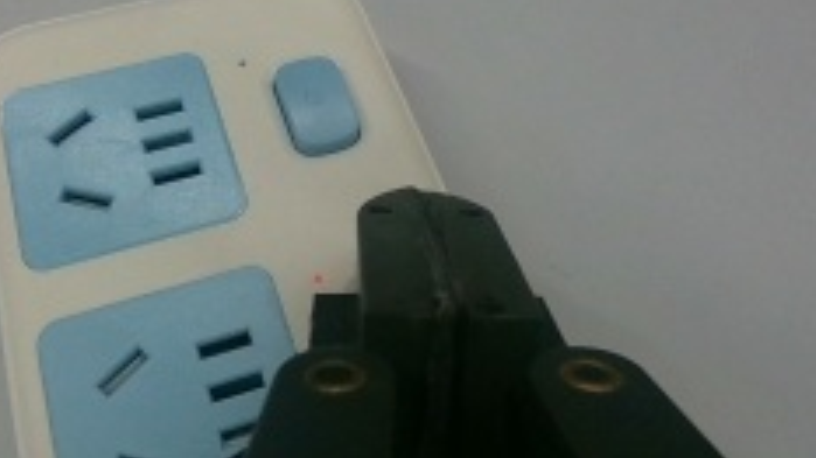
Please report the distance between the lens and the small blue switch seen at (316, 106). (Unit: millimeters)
Around 127 millimeters
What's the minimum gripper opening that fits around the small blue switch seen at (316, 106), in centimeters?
Around 1.2 centimeters
